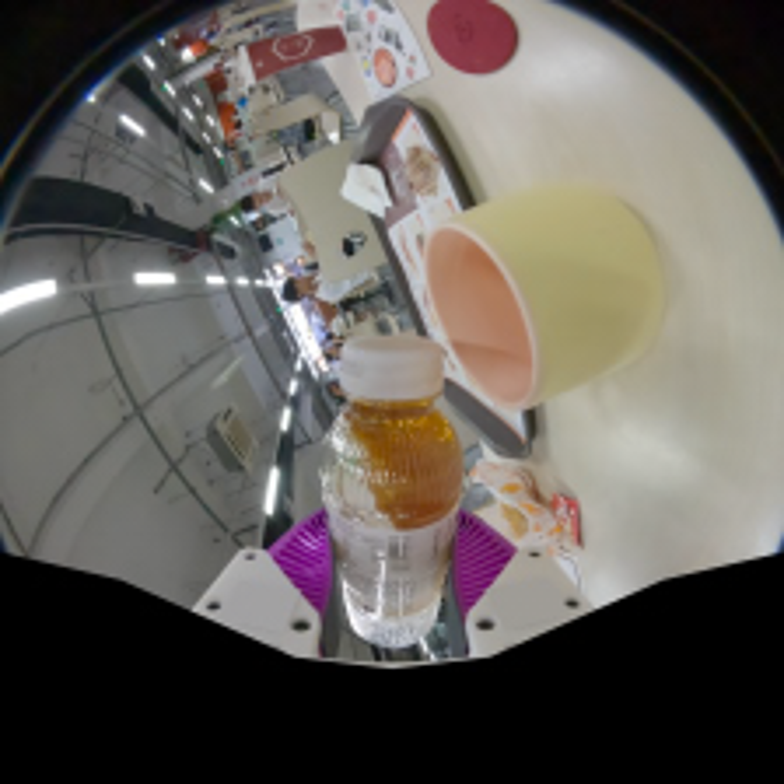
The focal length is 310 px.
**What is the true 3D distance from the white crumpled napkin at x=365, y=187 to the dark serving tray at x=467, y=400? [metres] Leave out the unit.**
0.348

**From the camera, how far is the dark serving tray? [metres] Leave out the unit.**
0.455

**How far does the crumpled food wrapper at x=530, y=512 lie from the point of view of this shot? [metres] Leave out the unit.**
0.313

